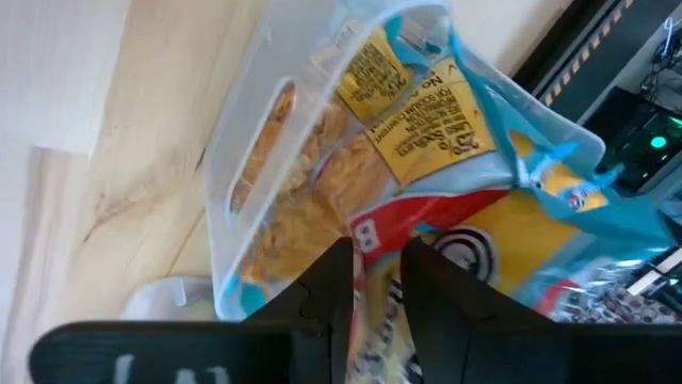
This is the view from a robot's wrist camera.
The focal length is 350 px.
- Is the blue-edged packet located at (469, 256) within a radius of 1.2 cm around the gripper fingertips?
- No
